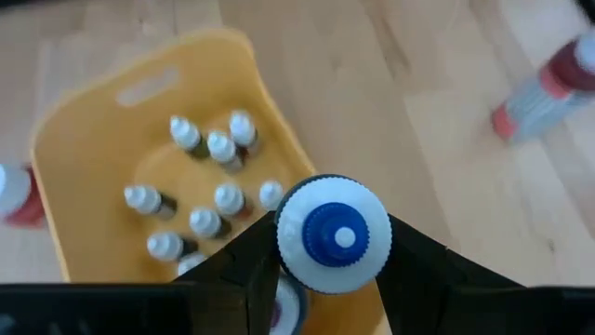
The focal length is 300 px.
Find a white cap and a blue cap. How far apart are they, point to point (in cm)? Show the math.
White cap: at (15, 180), depth: about 15.6 cm
Blue cap: at (336, 234), depth: about 6.9 cm
Gap across the image: about 15.8 cm
Depth gap = 15.6 - 6.9 = 8.7 cm
Distance = sqrt(gap across the image^2 + depth gap^2) = sqrt(15.8^2 + 8.7^2) = 18.0 cm
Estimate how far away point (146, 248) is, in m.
0.214
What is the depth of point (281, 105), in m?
0.264
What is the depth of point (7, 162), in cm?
26.2
